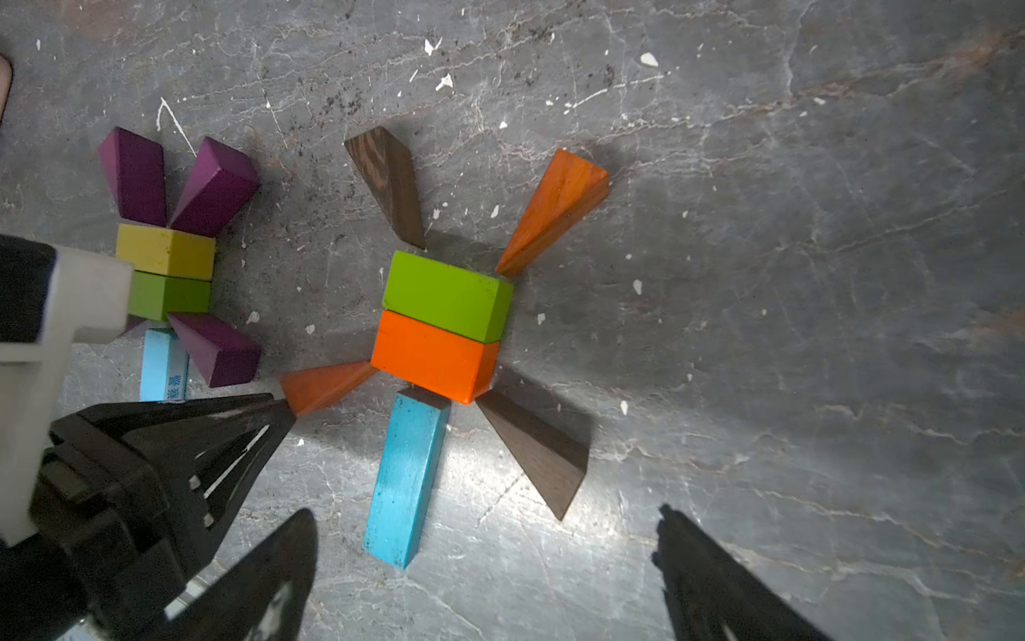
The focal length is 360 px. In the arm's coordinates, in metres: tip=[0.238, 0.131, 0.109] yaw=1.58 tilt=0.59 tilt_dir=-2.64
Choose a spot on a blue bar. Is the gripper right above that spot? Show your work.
Blue bar: pixel (418, 410)
Going straight down, the gripper lands at: (543, 448)
Offset right in the picture ≈ -0.072 m
Offset up in the picture ≈ 0.010 m
Picture right, in the arm's axes = (cos(yaw), sin(yaw)) = (cos(1.58), sin(1.58)) = (-0.009, 1.000)
Picture up, in the arm's axes = (-sin(yaw), cos(yaw)) = (-1.000, -0.009)
Move = offset right × picture right + offset up × picture up = -0.072 × (-0.009, 1.000) + 0.010 × (-1.000, -0.009) = (-0.009, -0.072) m
Goal = tip + move = (0.238, 0.131) + (-0.009, -0.072) = (0.229, 0.059) m
Length of the move = √((-0.009)² + (-0.072)²) = 0.073 m
Lined up (within 0.02 m)? 0.073 ≥ 0.02, so no
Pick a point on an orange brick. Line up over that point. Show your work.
Orange brick: pixel (425, 354)
Going straight down, the gripper lands at: (543, 448)
Offset right in the picture ≈ -0.060 m
Offset up in the picture ≈ 0.039 m
Picture right, in the arm's axes = (cos(yaw), sin(yaw)) = (cos(1.58), sin(1.58)) = (-0.009, 1.000)
Picture up, in the arm's axes = (-sin(yaw), cos(yaw)) = (-1.000, -0.009)
Move = offset right × picture right + offset up × picture up = -0.060 × (-0.009, 1.000) + 0.039 × (-1.000, -0.009) = (-0.038, -0.060) m
Goal = tip + move = (0.238, 0.131) + (-0.038, -0.060) = (0.200, 0.071) m
Length of the move = √((-0.038)² + (-0.060)²) = 0.071 m
Lined up before moving (within 0.02 m)? 0.071 ≥ 0.02, so no
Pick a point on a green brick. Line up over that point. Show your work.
Green brick: pixel (454, 299)
Going straight down, the gripper lands at: (543, 448)
Offset right in the picture ≈ -0.043 m
Offset up in the picture ≈ 0.064 m
Picture right, in the arm's axes = (cos(yaw), sin(yaw)) = (cos(1.58), sin(1.58)) = (-0.009, 1.000)
Picture up, in the arm's axes = (-sin(yaw), cos(yaw)) = (-1.000, -0.009)
Move = offset right × picture right + offset up × picture up = -0.043 × (-0.009, 1.000) + 0.064 × (-1.000, -0.009) = (-0.064, -0.044) m
Goal = tip + move = (0.238, 0.131) + (-0.064, -0.044) = (0.174, 0.087) m
Length of the move = √((-0.064)² + (-0.044)²) = 0.078 m
Lined up before moving (within 0.02 m)? 0.078 ≥ 0.02, so no
